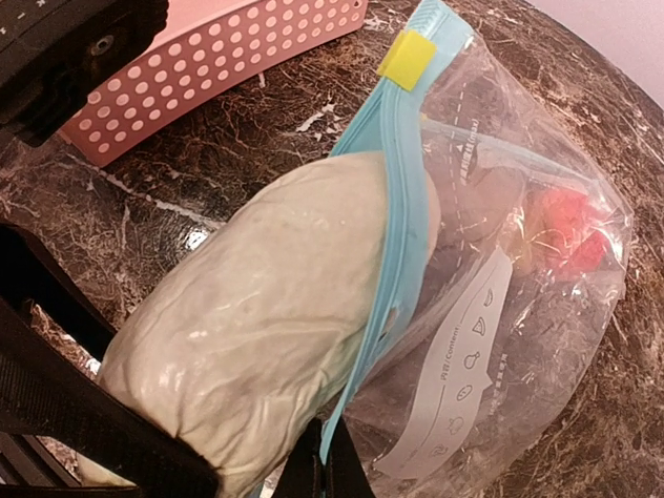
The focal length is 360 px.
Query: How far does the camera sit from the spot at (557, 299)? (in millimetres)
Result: approx. 224 millimetres
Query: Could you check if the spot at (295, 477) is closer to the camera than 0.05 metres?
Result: no
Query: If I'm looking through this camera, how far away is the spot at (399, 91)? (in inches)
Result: approx. 3.4 inches
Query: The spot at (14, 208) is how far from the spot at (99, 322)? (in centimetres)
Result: approx. 22.8 centimetres
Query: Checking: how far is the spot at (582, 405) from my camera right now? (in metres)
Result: approx. 0.214 metres
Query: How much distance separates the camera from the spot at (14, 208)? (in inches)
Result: approx. 8.5 inches
